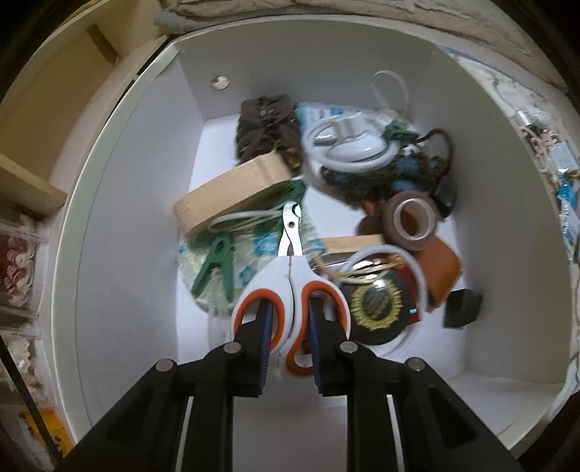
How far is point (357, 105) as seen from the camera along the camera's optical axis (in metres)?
0.211

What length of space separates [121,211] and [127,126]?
0.184ft

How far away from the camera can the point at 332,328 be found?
0.092 meters

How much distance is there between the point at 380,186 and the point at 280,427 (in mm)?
205

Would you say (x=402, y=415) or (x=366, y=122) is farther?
(x=366, y=122)

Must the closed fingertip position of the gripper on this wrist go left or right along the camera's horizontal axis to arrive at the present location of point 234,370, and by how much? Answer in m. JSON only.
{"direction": "left", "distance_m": 0.019}

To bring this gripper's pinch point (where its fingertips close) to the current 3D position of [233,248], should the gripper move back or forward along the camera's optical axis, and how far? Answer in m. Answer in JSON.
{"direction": "forward", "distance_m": 0.026}

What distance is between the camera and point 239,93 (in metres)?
0.196

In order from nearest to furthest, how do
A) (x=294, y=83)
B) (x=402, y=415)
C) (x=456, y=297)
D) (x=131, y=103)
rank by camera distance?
1. (x=402, y=415)
2. (x=131, y=103)
3. (x=456, y=297)
4. (x=294, y=83)

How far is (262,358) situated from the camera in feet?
0.256

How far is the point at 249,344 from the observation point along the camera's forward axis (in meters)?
0.084

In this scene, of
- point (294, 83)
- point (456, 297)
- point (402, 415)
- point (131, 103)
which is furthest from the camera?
point (294, 83)

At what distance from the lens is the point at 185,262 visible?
166 millimetres

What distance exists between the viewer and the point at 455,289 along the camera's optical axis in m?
0.154

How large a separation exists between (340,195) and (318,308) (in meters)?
0.109

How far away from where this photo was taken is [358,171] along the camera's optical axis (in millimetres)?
158

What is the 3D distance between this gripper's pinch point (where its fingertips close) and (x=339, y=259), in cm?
4.6

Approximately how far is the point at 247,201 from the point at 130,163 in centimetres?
8.5

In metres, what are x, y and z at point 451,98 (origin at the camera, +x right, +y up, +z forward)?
(0.153, 0.141, 0.129)

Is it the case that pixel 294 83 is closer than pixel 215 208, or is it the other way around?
pixel 215 208

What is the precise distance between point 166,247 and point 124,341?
3.26 inches

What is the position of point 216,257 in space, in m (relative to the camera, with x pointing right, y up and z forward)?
(-0.049, -0.006, 0.150)

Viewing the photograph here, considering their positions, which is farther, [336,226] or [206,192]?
[336,226]

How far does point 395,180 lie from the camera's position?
0.529 ft

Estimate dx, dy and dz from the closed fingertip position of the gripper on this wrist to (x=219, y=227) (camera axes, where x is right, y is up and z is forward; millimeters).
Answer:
(-47, 49, 19)

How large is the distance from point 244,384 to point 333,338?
41 millimetres

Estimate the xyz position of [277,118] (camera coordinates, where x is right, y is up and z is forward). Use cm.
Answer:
(-0.8, 10.6, 15.9)
